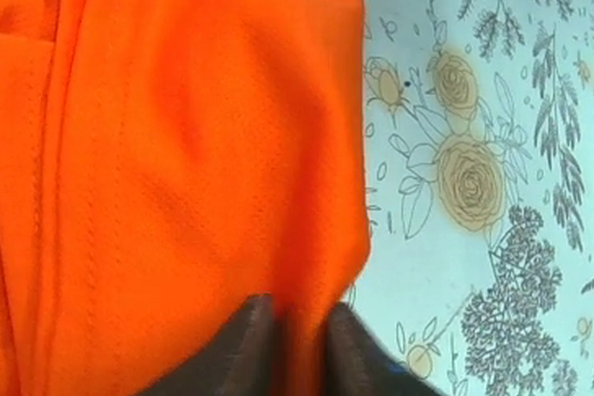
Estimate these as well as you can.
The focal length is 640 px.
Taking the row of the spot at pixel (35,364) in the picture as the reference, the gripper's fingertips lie above it.
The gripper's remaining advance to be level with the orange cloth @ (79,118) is 45 mm.
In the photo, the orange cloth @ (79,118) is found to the left of the gripper.
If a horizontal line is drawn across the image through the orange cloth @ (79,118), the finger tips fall below it.
